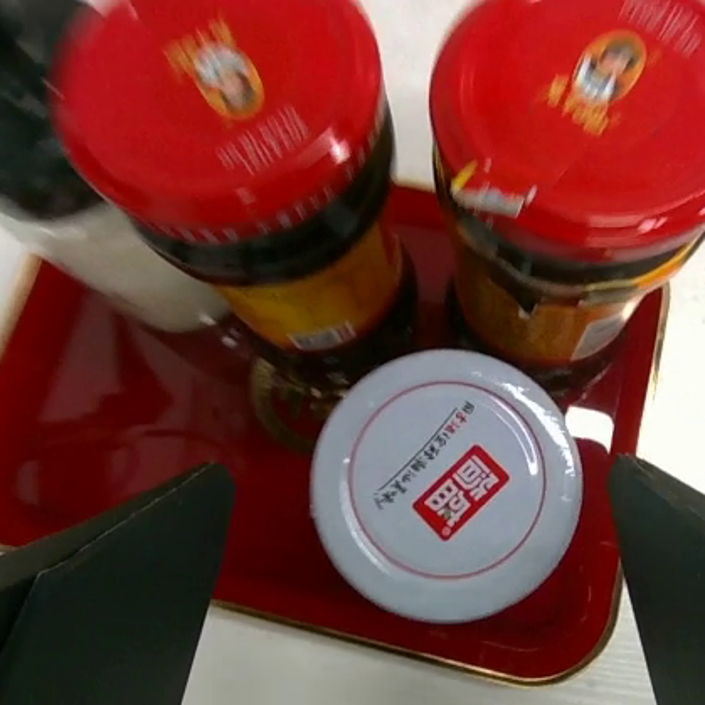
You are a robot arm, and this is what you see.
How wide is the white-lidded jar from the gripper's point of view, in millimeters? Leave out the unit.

61

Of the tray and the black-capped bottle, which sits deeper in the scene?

tray

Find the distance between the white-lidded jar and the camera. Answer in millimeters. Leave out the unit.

149

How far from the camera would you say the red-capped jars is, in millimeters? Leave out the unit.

128

